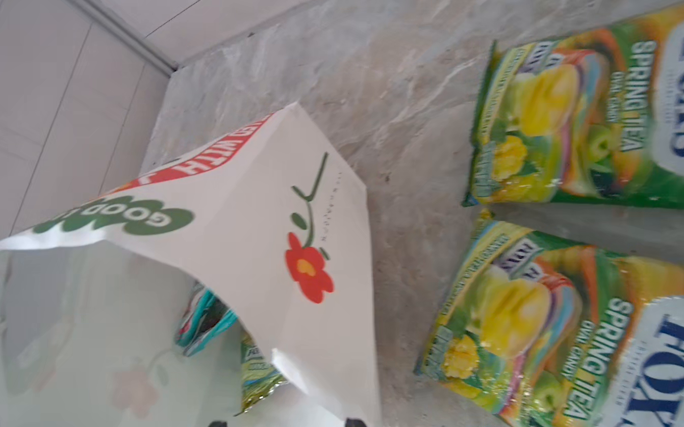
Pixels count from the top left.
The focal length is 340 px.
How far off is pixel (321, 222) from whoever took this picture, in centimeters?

About 21.7 centimeters.

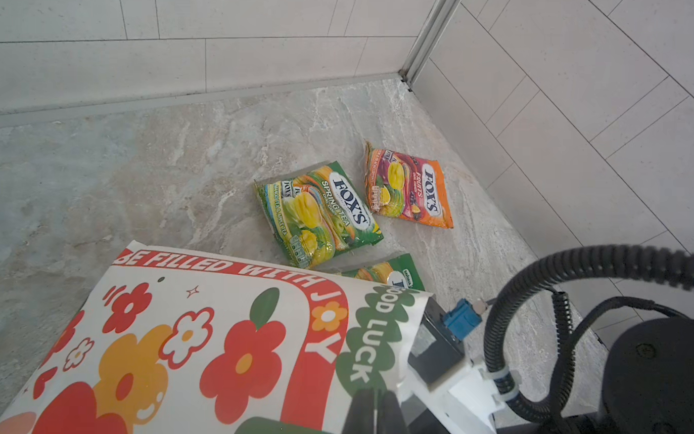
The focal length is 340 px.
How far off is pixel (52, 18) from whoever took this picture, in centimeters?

About 39.5 centimeters.

